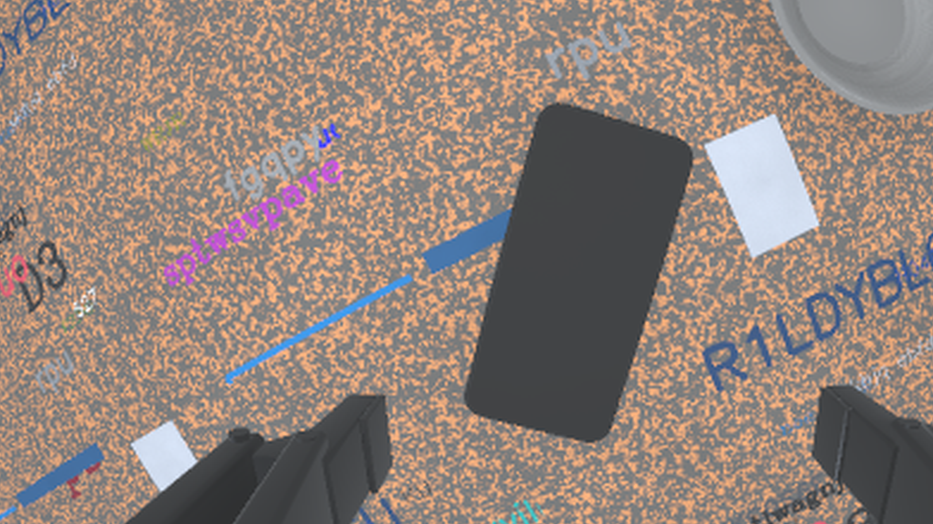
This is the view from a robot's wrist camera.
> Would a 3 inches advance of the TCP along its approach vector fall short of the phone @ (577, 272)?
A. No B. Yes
B
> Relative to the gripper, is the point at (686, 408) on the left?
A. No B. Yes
A
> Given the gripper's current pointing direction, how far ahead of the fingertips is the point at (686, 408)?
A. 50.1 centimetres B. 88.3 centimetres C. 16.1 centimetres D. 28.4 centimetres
C
